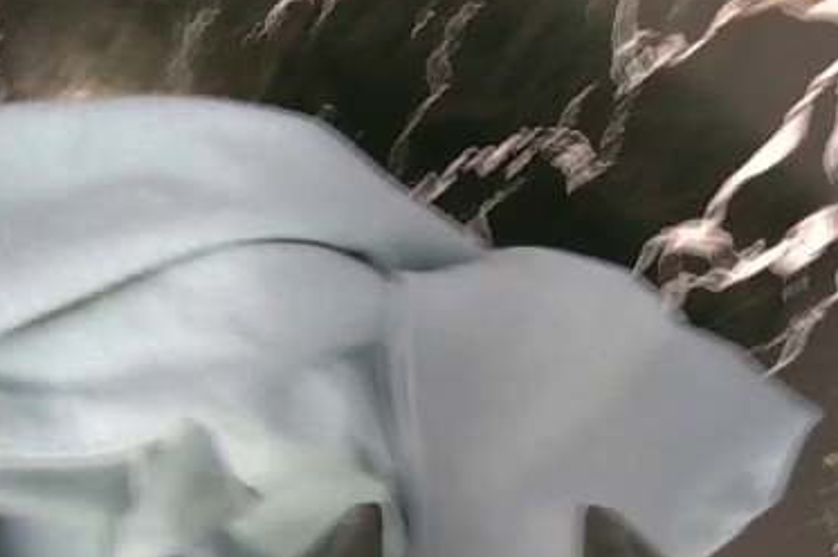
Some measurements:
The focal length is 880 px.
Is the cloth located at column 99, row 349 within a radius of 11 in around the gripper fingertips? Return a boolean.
True
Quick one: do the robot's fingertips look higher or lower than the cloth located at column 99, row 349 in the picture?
Lower
